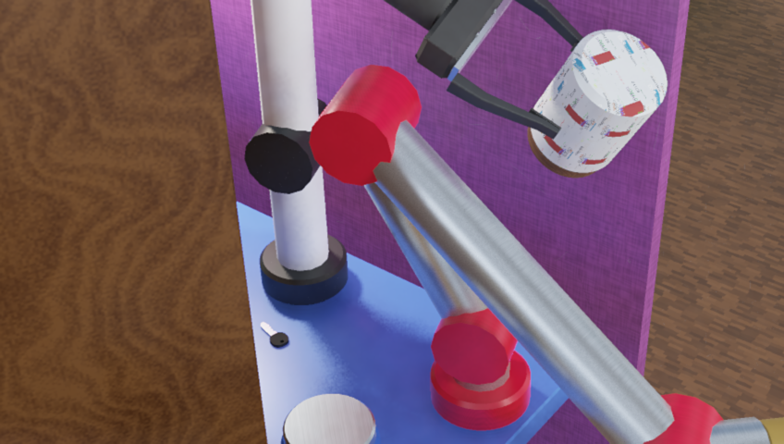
- Give the depth of the point at (672,64) relative to the camera. Round it. Answer in a sentence.
- The point at (672,64) has a depth from the camera of 44 in.
- what depth is the key at (275,337) at
Round it. Answer in a sentence.
- The key at (275,337) lies at roughly 50 in from the camera.
- What's the straight distance from the jar at (598,103) over to the point at (672,64)? Round it. Answer in a sentence.
- Going straight from the jar at (598,103) to the point at (672,64) covers 5 in.
